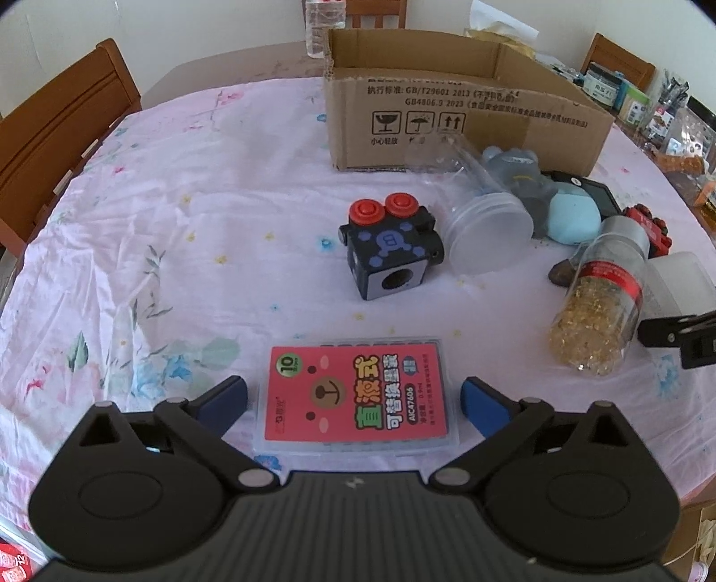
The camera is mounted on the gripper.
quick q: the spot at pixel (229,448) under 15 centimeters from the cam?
yes
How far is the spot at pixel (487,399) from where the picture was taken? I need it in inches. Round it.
4 inches
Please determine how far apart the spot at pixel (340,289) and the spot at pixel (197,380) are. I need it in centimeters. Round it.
9 centimeters
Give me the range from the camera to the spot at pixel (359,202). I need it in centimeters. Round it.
18 centimeters
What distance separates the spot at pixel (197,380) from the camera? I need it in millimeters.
149 millimeters
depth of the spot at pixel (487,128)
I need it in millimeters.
211 millimeters
